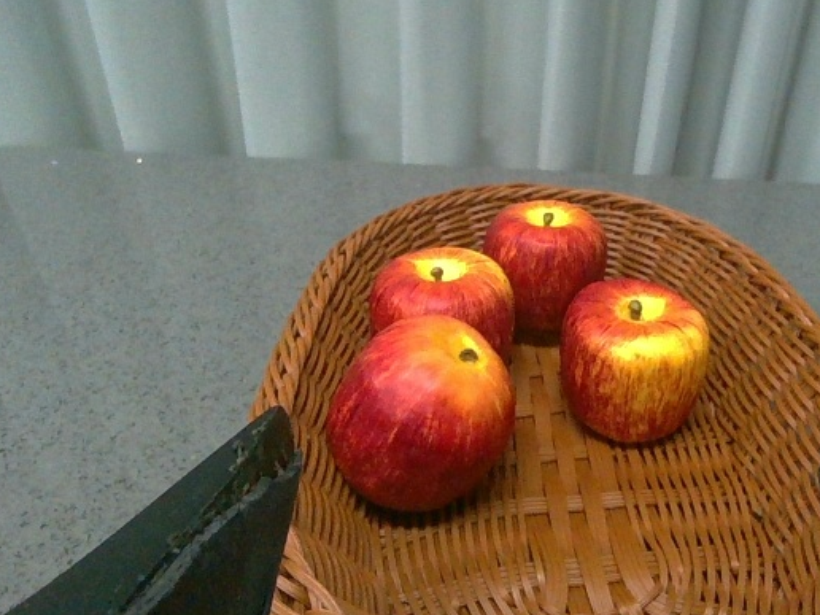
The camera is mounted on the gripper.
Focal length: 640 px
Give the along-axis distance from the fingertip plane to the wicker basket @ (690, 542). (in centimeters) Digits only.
8.8
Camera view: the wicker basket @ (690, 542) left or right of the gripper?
right
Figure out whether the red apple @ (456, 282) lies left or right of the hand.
left
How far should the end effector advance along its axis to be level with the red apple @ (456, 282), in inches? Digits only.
7.0
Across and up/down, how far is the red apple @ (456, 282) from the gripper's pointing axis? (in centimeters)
2.4 left; 7.8 down
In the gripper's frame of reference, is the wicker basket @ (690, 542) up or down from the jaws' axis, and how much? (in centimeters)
14.5 down
